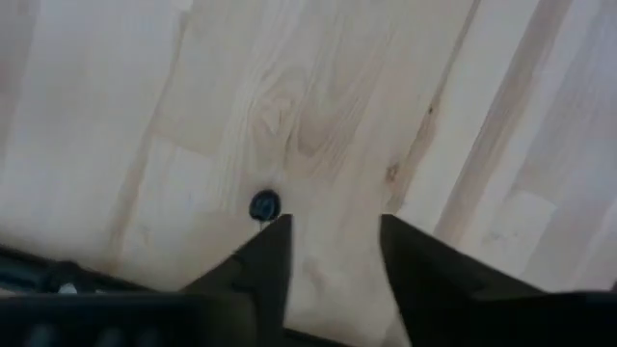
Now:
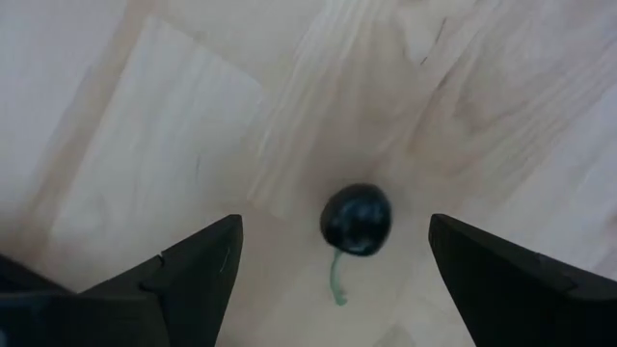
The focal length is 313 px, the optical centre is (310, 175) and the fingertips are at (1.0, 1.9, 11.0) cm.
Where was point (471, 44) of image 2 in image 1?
[295, 119]
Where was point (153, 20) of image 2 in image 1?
[155, 139]
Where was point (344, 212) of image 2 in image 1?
[258, 204]
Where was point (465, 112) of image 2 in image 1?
[303, 147]
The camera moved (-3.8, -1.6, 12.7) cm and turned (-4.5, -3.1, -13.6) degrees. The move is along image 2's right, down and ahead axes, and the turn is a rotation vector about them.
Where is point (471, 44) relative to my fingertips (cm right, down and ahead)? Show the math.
Match in image 1: (295, 119)
Lens distortion: small
Without the rotation = (295, 119) rotated by (4.5, 3.1, 13.6) degrees = (328, 93)
Parallax in x = 328 − 471 = -143 px
Pixels from centre = 328 − 310 = 18 px
Depth = (focal length × move right − pixels from centre × move ahead) / parallax = (313 × (-3.8) − 18 × 12.7) / (-143) = (-1189.4 − 228.6) / (-143) = -1418 / (-143) = 9.9 cm
Right of the camera = (x − centre x) × depth / focal length = (471 − 310) × 9.9 / 313 = 5.1 cm
Down from the camera = (y − centre y) × depth / focal length = (44 − 175) × 9.9 / 313 = -4.1 cm
Offset = (right, down, depth) − fingertips = (5.1, -4.1, 9.9) − (1.0, 1.9, 11.0) = (4.1, -6.0, -1.1) cm
Is that point where the fingertips would close? no
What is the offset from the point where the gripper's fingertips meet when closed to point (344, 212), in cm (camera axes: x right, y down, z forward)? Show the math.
Match in image 1: (258, 204)
Lens distortion: small
Without the rotation = (258, 204) rotated by (4.5, 3.1, 13.6) degrees = (273, 169)
Parallax in x = 273 − 344 = -71 px
Pixels from centre = 273 − 310 = -37 px
Depth = (focal length × move right − pixels from centre × move ahead) / parallax = (313 × (-3.8) − (-37) × 12.7) / (-71) = (-1189.4 − (-469.9)) / (-71) = -719.5 / (-71) = 10.1 cm
Right of the camera = (x − centre x) × depth / focal length = (344 − 310) × 10.1 / 313 = 1.1 cm
Down from the camera = (y − centre y) × depth / focal length = (212 − 175) × 10.1 / 313 = 1.2 cm
Offset = (right, down, depth) − fingertips = (1.1, 1.2, 10.1) − (1.0, 1.9, 11.0) = (0.1, -0.7, -0.9) cm
Is that point where the fingertips would close? yes
